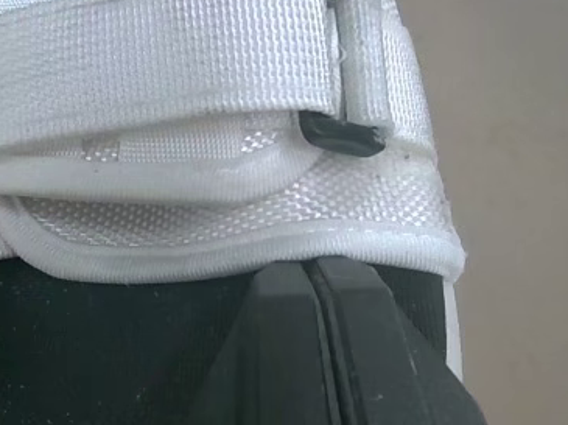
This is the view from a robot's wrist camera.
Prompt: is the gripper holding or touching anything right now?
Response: the closed dark fingertips seem to be touching the edge of the white fabric, but it's not clear they're gripping it.

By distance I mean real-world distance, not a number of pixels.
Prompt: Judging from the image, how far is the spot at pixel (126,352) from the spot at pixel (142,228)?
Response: 0.8 in.

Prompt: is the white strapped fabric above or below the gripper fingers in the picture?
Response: above

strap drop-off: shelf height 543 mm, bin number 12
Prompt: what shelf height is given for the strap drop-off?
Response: the shelf height given is 543 mm.

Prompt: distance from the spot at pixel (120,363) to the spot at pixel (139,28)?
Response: 2.1 in.

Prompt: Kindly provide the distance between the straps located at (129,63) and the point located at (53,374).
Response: 2.0 in.

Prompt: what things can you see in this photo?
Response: white woven straps, a black buckle, dark gripper fingers, a dark surface

